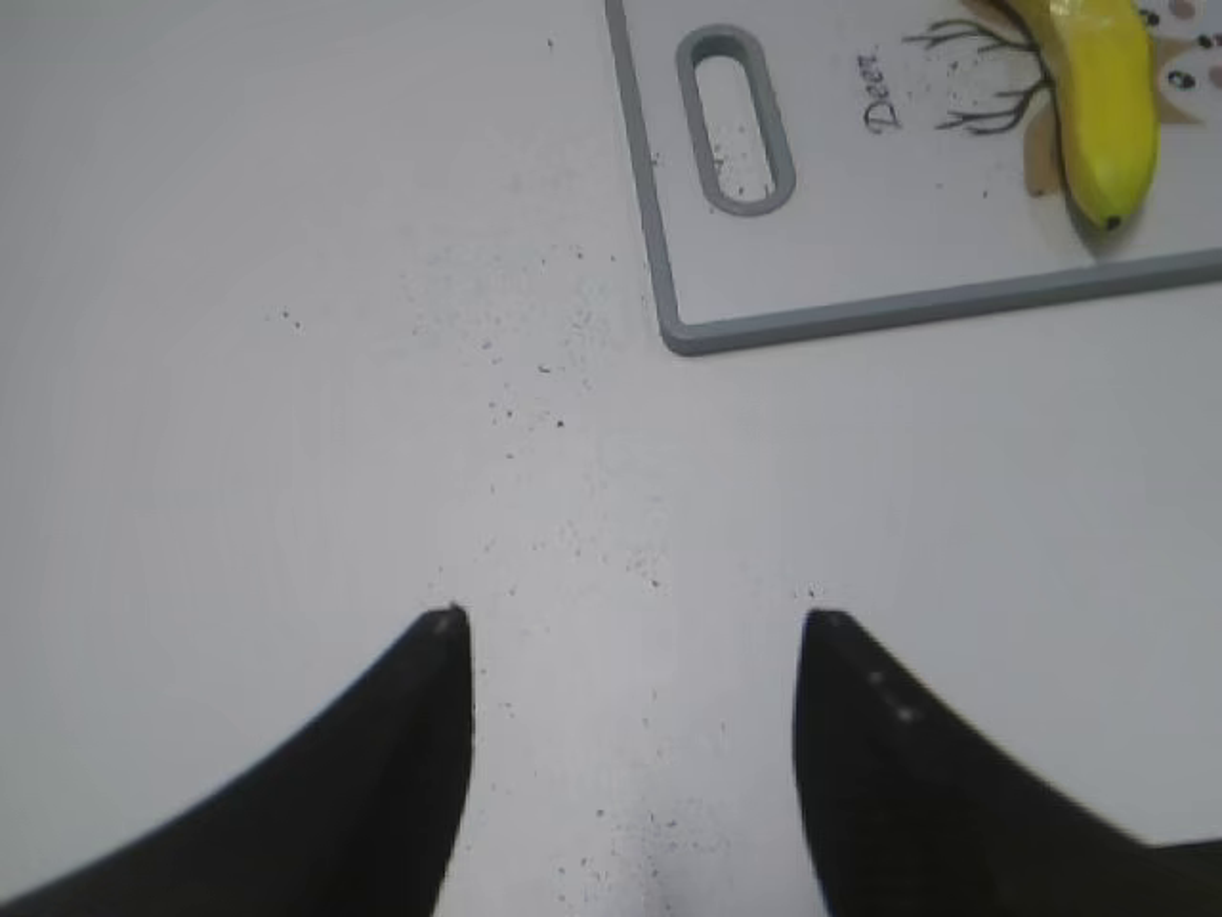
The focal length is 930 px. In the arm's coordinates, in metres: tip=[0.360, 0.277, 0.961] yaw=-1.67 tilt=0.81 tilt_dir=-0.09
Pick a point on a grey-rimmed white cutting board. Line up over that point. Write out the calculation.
Grey-rimmed white cutting board: at (902, 220)
Where the gripper would land: (630, 808)
Error right in the picture ≈ 0.111 m
Error up in the picture ≈ 0.225 m
Picture right, in the arm's axes = (cos(yaw), sin(yaw)) = (cos(-1.67), sin(-1.67)) = (-0.099, -0.995)
Picture up, in the arm's axes = (-sin(yaw), cos(yaw)) = (0.995, -0.099)
Move = error right × picture right + error up × picture up = 0.111 × (-0.099, -0.995) + 0.225 × (0.995, -0.099) = (0.213, -0.133) m
Target = tip + move = (0.360, 0.277) + (0.213, -0.133) = (0.573, 0.144) m
Length of the move = √(0.213² + (-0.133)²) = 0.251 m
Lined up before moving (within 0.02 m)? 0.251 ≥ 0.02, so no
